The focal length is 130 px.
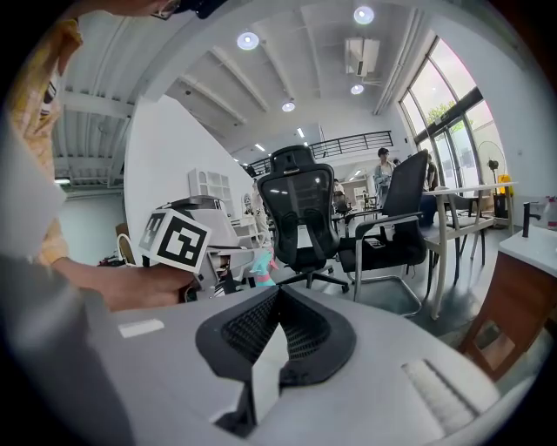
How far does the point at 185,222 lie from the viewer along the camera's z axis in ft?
0.472

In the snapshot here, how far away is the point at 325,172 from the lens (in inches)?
29.84

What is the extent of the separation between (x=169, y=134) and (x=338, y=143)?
5.494 meters

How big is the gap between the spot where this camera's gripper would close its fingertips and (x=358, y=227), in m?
0.591

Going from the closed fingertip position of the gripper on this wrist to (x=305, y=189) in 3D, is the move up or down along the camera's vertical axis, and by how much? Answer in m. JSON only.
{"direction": "up", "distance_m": 0.258}

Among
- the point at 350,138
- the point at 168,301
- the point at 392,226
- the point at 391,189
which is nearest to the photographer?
the point at 168,301

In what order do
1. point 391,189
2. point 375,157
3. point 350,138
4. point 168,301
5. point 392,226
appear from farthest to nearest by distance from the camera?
point 350,138
point 375,157
point 391,189
point 392,226
point 168,301

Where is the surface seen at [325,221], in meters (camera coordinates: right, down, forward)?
(0.308, 0.001, 0.879)

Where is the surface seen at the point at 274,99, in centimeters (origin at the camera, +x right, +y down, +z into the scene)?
(-25.7, -539.6, 458.4)

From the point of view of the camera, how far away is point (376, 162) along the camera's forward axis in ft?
13.560

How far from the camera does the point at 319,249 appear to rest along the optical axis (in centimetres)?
82.8

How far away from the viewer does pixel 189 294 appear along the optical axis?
15.7cm

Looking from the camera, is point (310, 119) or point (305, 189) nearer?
point (305, 189)

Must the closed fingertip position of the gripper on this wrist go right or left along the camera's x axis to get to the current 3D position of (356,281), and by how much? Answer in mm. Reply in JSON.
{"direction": "right", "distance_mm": 411}

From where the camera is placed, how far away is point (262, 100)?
4431mm

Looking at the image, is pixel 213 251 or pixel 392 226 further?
pixel 392 226

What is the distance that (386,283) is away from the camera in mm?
914

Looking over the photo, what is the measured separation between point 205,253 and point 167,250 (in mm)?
52

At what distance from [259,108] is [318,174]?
6550 millimetres

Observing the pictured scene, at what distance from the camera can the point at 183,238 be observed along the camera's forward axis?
0.453ft

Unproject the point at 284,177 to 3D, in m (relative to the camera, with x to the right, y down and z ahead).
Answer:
(0.024, -0.283, 0.814)

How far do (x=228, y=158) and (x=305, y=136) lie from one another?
11.888 feet

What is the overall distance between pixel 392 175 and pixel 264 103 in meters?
6.302

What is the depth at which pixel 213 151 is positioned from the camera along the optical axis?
291.9 centimetres

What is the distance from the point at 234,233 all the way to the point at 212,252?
114.5cm

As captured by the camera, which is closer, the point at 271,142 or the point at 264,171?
the point at 271,142

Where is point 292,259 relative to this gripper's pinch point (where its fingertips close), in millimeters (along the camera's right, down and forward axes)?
(91, 200, 754)
